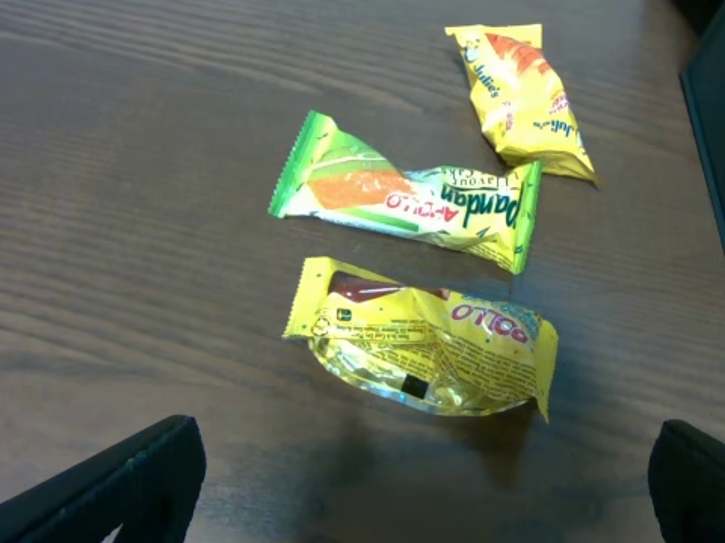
Input: Edge to edge, how wide is the crinkled yellow snack packet seen at (447, 352)?
1. 10.3 centimeters
2. 4.7 centimeters
Output: 2
Input: What's the physical length of the crinkled yellow snack packet seen at (447, 352)?
1. 10.3 centimeters
2. 43.1 centimeters
3. 5.1 centimeters
4. 21.1 centimeters
Output: 1
